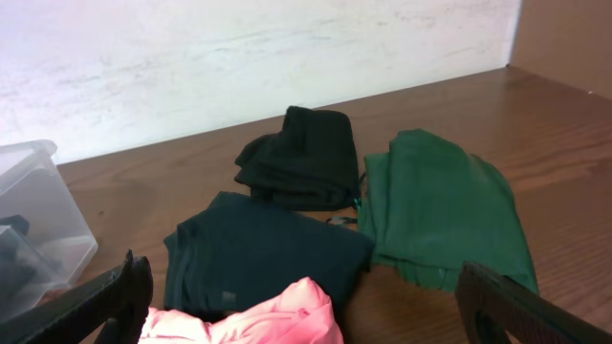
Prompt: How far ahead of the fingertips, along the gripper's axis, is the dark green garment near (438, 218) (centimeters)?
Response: 15 centimeters along the approach axis.

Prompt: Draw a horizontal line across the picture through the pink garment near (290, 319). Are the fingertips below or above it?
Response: In the picture, the fingertips are above the pink garment near (290, 319).

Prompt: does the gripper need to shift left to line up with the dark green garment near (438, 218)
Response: no

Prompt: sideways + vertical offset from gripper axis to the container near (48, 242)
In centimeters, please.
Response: To center the container near (48, 242) on the tool axis, the gripper moves 27 centimeters to the left and 13 centimeters down.

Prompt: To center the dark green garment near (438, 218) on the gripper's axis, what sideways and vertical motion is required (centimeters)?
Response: You'd move 11 centimeters to the right and 7 centimeters down.

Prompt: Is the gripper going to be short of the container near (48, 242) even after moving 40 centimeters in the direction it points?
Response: no

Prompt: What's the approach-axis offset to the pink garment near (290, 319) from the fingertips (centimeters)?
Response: About 7 centimeters along the axis.

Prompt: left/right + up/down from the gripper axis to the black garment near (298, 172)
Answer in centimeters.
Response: In the end effector's frame, pointing the fingers straight at the black garment near (298, 172) calls for a shift of 1 centimeter to the left and 7 centimeters down.

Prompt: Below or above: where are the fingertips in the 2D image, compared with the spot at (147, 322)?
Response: The fingertips appear above the spot at (147, 322) in the 2D image.

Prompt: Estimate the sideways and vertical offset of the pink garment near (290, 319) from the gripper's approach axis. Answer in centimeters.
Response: In the tool frame, pointing the fingers straight at the pink garment near (290, 319) calls for a shift of 1 centimeter to the left and 10 centimeters down.

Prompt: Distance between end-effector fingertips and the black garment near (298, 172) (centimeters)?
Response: 25 centimeters from the fingertips.

